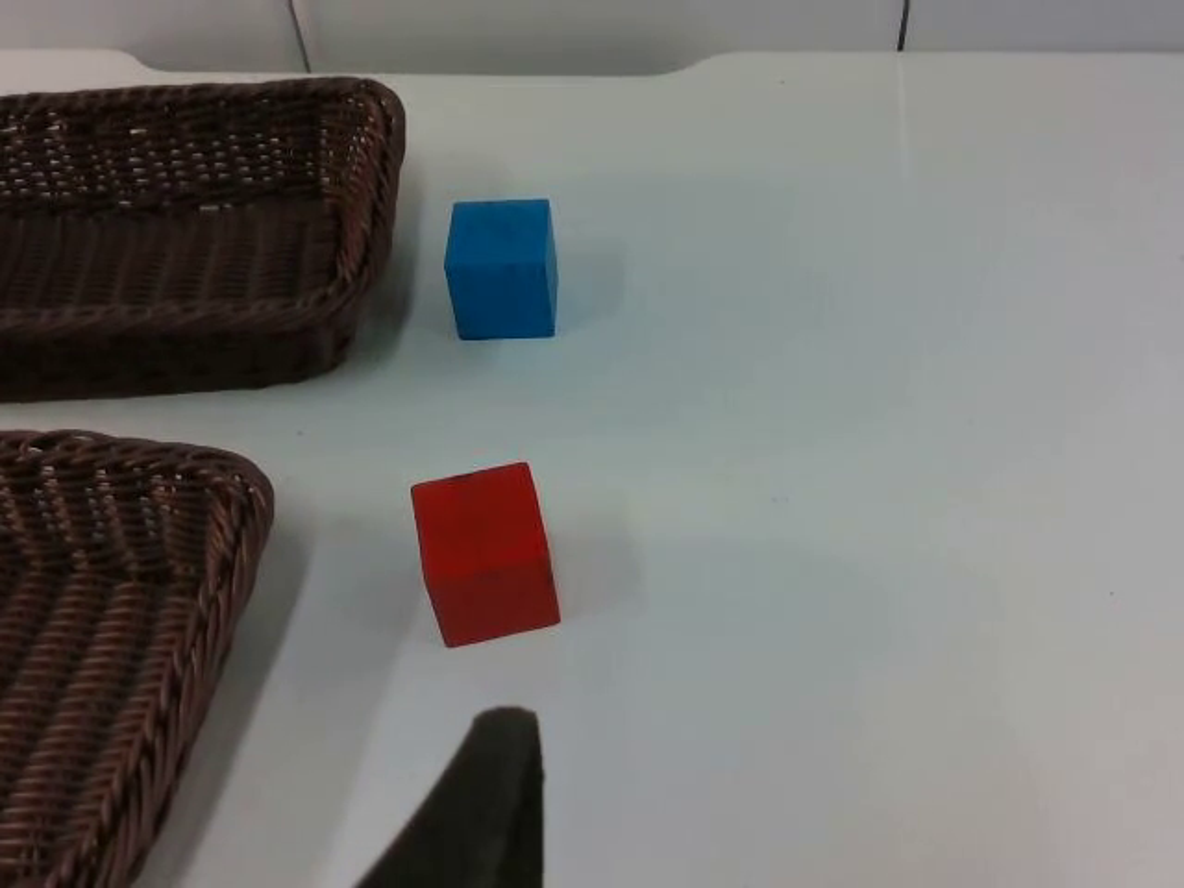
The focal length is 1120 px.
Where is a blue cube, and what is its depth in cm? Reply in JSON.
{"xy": [500, 259], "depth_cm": 53.5}
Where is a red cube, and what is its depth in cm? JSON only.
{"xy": [478, 522], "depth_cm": 43.4}
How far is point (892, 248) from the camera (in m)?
0.599
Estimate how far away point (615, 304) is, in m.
0.585
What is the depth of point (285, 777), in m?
0.423
